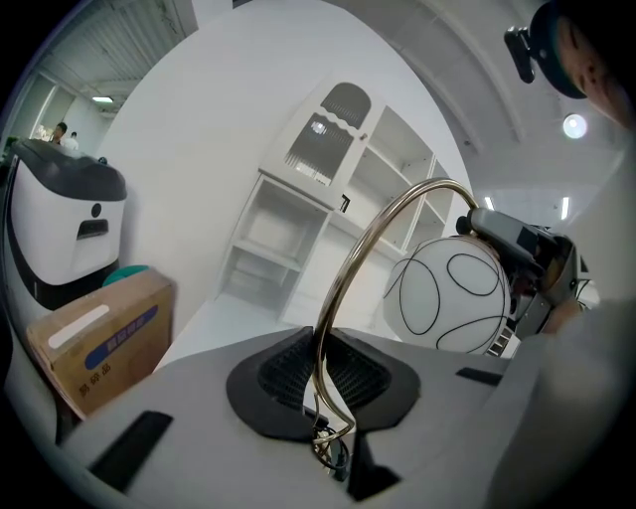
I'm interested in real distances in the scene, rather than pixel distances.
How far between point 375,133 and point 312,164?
24.47 inches

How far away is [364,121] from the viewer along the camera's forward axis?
0.502 metres

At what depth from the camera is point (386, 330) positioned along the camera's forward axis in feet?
2.959

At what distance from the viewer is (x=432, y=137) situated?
3.220 ft

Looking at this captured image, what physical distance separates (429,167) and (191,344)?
1271 mm

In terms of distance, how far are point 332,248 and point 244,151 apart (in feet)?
2.255

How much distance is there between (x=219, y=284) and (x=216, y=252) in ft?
0.833

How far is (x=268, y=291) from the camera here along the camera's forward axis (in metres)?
0.769

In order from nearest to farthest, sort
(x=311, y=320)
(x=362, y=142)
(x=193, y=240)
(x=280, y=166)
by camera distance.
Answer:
1. (x=280, y=166)
2. (x=362, y=142)
3. (x=193, y=240)
4. (x=311, y=320)

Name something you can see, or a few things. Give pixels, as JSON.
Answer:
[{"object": "globe", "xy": [447, 297]}, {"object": "curved stem", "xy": [368, 250]}]

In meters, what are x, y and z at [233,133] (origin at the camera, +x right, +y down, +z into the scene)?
(-0.439, -0.612, 0.576)

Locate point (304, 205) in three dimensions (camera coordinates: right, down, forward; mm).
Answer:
(-61, -200, 595)

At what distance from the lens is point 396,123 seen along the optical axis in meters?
0.609

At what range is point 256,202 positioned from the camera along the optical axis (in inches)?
22.40

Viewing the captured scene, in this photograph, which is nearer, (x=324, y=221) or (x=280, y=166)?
(x=280, y=166)

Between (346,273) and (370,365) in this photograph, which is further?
(346,273)

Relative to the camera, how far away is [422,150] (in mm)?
686

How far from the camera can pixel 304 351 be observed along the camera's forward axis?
9.0 cm
